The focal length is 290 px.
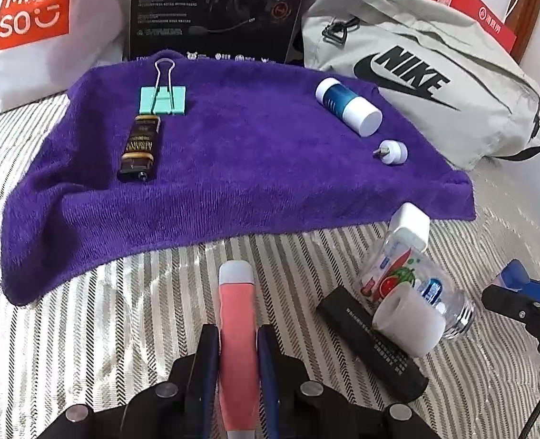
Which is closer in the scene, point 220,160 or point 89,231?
point 89,231

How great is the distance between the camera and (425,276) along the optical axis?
0.148 metres

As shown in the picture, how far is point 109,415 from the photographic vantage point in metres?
0.059

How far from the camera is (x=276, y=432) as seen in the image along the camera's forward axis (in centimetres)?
6.1

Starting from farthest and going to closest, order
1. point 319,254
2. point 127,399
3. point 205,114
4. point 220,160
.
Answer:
1. point 205,114
2. point 220,160
3. point 319,254
4. point 127,399

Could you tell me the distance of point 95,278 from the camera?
0.444 ft

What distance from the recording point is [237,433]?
8.9 cm

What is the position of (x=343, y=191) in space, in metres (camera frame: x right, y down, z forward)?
(0.044, -0.018, 0.173)

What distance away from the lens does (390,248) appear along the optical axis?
15.4cm

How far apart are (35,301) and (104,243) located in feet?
0.172

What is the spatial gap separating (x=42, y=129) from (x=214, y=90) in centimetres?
18.2

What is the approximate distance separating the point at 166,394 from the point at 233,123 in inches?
9.03

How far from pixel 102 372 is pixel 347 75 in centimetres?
40.8

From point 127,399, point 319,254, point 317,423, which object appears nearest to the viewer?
point 317,423

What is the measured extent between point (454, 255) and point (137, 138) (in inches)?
10.77

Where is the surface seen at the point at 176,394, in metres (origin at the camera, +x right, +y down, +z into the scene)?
(-0.026, 0.049, 0.069)

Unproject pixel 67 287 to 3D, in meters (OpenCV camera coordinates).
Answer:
(-0.108, 0.034, 0.126)

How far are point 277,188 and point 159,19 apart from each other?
11.50 inches

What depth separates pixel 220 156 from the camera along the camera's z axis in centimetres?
21.6

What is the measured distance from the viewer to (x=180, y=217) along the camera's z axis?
0.148 metres

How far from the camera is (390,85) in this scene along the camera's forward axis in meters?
0.330

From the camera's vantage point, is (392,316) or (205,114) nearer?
(392,316)
